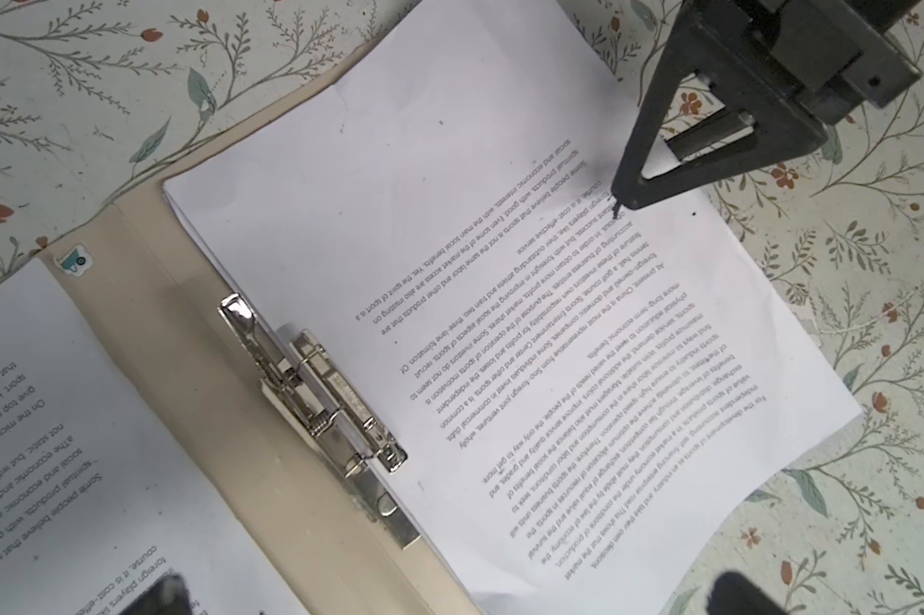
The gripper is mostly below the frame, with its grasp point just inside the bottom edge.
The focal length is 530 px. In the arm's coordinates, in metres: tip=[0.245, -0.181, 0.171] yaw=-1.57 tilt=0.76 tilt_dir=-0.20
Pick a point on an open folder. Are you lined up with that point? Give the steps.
Open folder: at (151, 337)
Spot straight below the gripper: (380, 520)
Error right in the image ≈ -0.106 m
Error up in the image ≈ 0.074 m
Image right, in the arm's axes = (cos(yaw), sin(yaw)) = (cos(-1.57), sin(-1.57)) = (0.001, -1.000)
Image up, in the arm's axes = (-sin(yaw), cos(yaw)) = (1.000, 0.001)
Move = error right × image right + error up × image up = -0.106 × (0.001, -1.000) + 0.074 × (1.000, 0.001) = (0.074, 0.106) m
Target = tip + move = (0.245, -0.181) + (0.074, 0.106) = (0.319, -0.075) m
Length of the move = √(0.074² + 0.106²) = 0.129 m
Lined up (within 0.02 m)? 0.129 ≥ 0.02, so no
